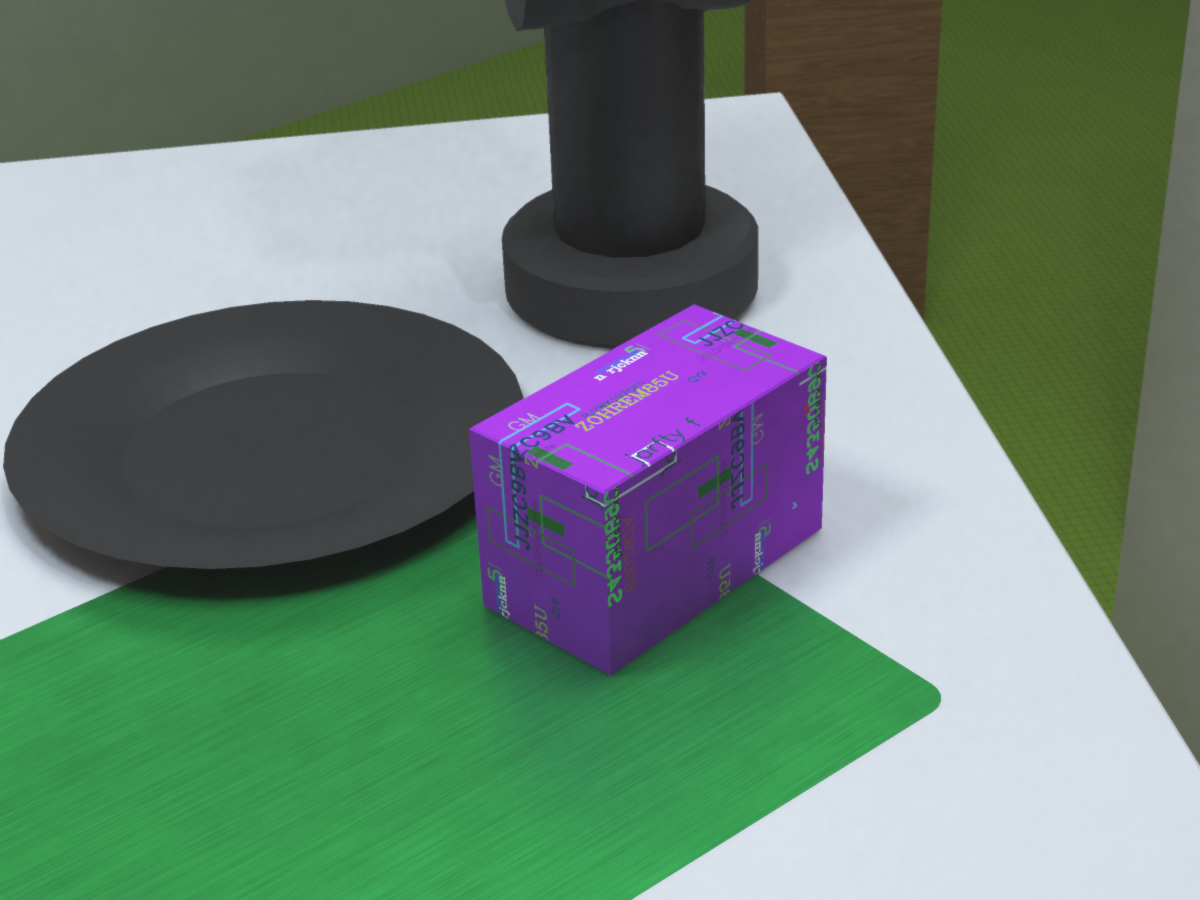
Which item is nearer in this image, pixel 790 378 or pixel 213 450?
pixel 790 378

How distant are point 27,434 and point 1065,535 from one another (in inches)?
66.31

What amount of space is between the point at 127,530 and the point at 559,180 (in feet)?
0.849

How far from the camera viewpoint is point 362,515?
76.2 centimetres

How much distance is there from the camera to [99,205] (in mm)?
1041

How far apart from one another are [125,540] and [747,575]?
234 mm

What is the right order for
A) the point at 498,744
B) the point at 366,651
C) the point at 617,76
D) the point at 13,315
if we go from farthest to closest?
the point at 13,315, the point at 617,76, the point at 366,651, the point at 498,744

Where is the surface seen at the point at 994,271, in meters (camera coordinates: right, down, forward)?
(0.572, -0.259, 2.878)

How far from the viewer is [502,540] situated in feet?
2.299

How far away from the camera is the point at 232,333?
0.887 meters

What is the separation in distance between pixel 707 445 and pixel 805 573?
8.3 centimetres

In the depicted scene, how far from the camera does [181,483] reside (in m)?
0.798

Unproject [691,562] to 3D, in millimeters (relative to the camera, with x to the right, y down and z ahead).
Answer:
(32, 40, 702)

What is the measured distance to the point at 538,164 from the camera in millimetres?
1067

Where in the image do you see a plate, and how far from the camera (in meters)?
[257,434], 0.829 meters

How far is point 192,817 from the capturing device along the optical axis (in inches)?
25.03

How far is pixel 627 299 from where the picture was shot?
0.872m

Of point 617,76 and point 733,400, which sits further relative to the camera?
point 617,76
